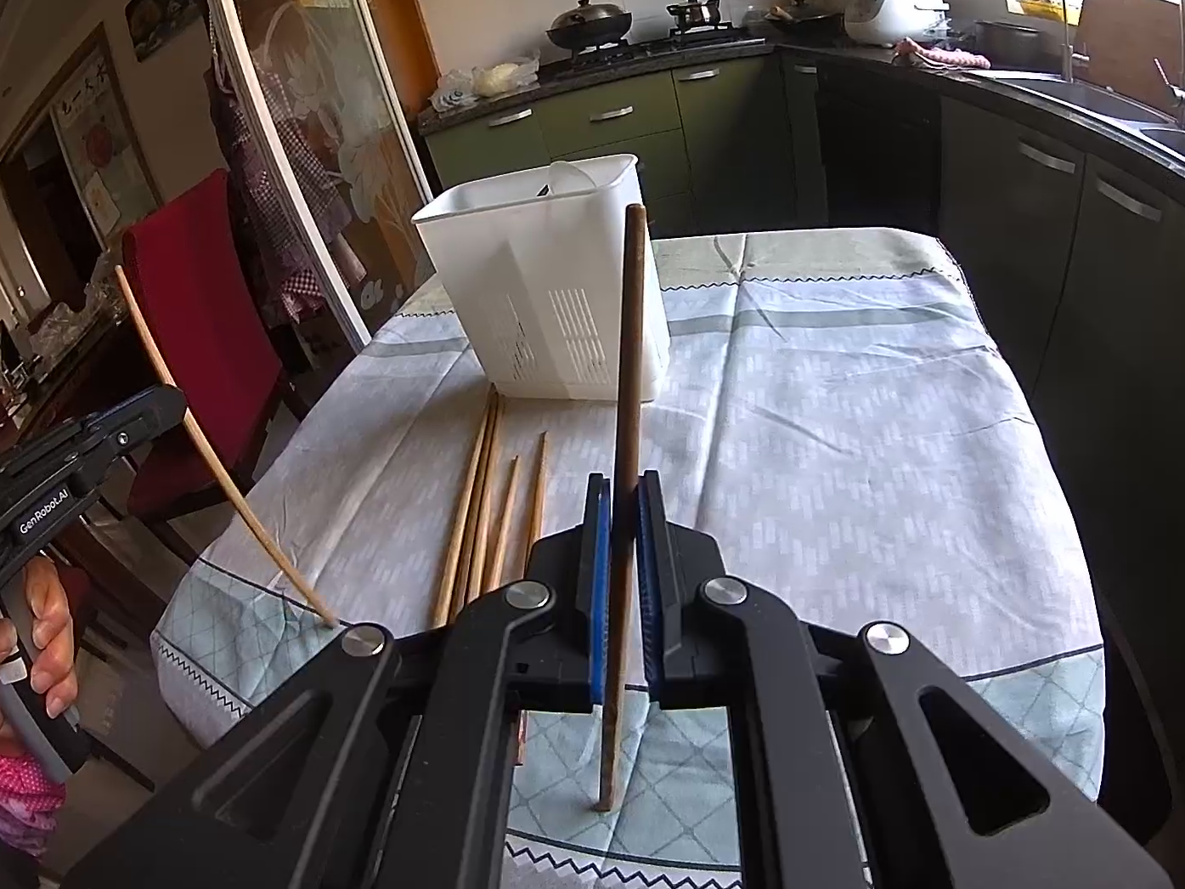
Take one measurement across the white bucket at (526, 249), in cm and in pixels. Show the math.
True size: about 16.2 cm
Edges: (522, 171), (548, 397)
Apparent size = sqrt((548 - 522)^2 + (397 - 171)^2) = 227 px
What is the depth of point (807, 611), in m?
0.218
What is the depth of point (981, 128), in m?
0.719
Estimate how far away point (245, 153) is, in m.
0.927
